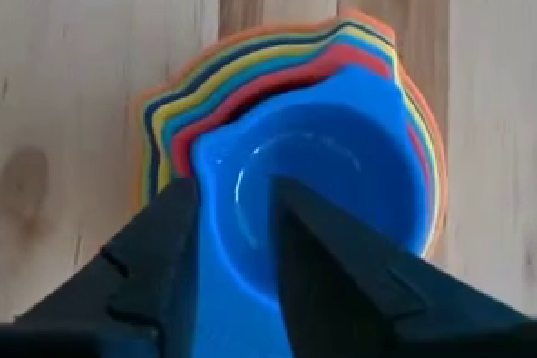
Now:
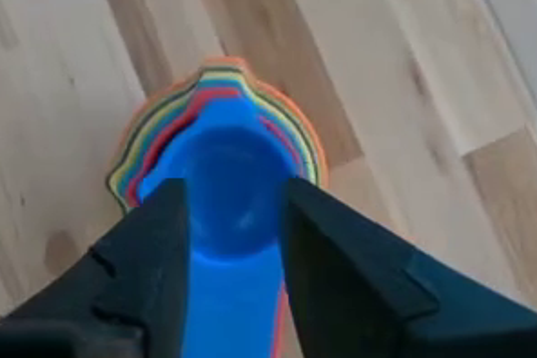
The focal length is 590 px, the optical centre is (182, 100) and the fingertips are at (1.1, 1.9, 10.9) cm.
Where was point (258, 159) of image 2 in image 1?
[376, 172]
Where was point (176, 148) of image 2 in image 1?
[274, 110]
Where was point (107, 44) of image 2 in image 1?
out of view
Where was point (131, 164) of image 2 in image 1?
[196, 103]
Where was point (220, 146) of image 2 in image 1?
[336, 132]
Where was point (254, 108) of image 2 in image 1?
[401, 101]
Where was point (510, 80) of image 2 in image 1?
out of view
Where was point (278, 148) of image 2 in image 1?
[411, 170]
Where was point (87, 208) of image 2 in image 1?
[84, 132]
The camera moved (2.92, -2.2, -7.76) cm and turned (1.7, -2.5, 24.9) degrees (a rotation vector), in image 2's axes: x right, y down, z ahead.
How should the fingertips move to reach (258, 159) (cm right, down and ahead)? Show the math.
In image 1: (376, 172)
Lens distortion: small
With the camera's turn undone = (376, 172) rotated by (-1.7, 2.5, -24.9) degrees = (421, 95)
Disparity in x = 421 − 258 = 163 px
Pixels from centre = 421 − 182 = 239 px
Depth = (focal length × move right − pixels from centre × move ahead) ÷ disparity = (590 × 2.92 − 239 × (-7.76)) ÷ 163 = (1722.8 − (-1854.64)) ÷ 163 = 3577.44 ÷ 163 = 21.9 cm
Right of the camera = (x − centre x) × depth ÷ focal length = (258 − 182) × 21.9 ÷ 590 = 2.8 cm
Down from the camera = (y − centre y) × depth ÷ focal length = (159 − 100) × 21.9 ÷ 590 = 2.2 cm
From the fingertips = (right, down, depth) − fingertips = (2.8, 2.2, 21.9) − (1.1, 1.9, 10.9) = (1.7, 0.3, 11.0) cm
Between the fingers? no
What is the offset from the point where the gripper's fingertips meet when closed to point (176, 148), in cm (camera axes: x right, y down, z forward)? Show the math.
In image 1: (274, 110)
Lens distortion: small
With the camera's turn undone = (274, 110) rotated by (-1.7, 2.5, -24.9) degrees = (299, 82)
Disparity in x = 299 − 176 = 123 px
Pixels from centre = 299 − 182 = 117 px
Depth = (focal length × move right − pixels from centre × move ahead) ÷ disparity = (590 × 2.92 − 117 × (-7.76)) ÷ 123 = (1722.8 − (-907.92)) ÷ 123 = 2630.72 ÷ 123 = 21.4 cm
Right of the camera = (x − centre x) × depth ÷ focal length = (176 − 182) × 21.4 ÷ 590 = -0.2 cm
Down from the camera = (y − centre y) × depth ÷ focal length = (148 − 100) × 21.4 ÷ 590 = 1.7 cm
From the fingertips = (right, down, depth) − fingertips = (-0.2, 1.7, 21.4) − (1.1, 1.9, 10.9) = (-1.3, -0.2, 10.5) cm
Between the fingers? no
